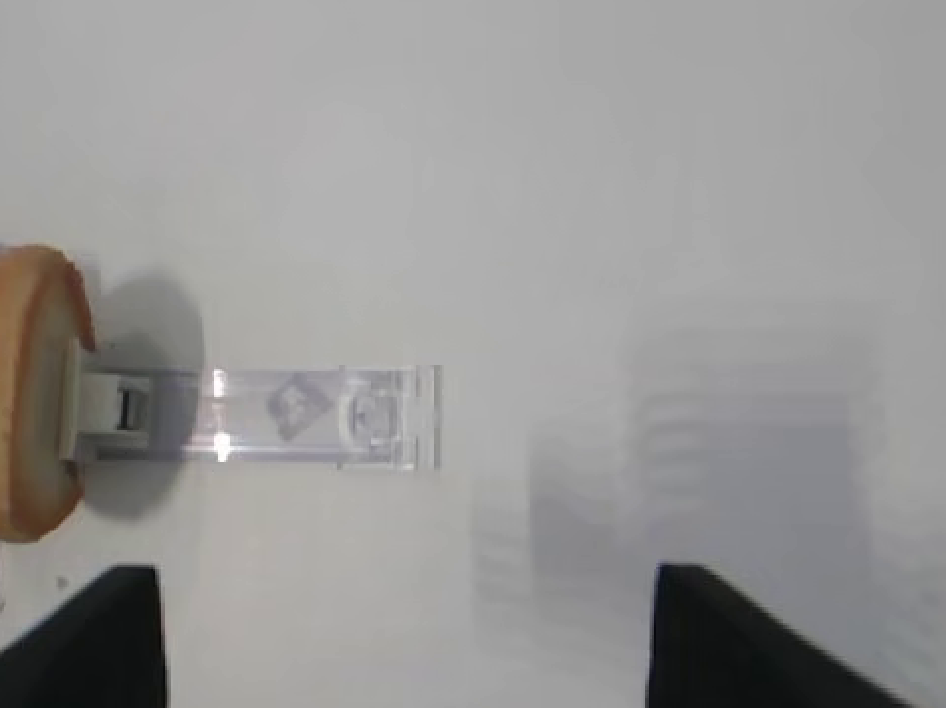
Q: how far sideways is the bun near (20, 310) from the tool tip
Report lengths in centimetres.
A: Something like 10.9 cm to the left.
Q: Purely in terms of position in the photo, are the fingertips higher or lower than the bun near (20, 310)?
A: In the photo, the fingertips appear lower than the bun near (20, 310).
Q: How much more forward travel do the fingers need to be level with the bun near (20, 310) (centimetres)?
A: About 16.5 cm, forward only.
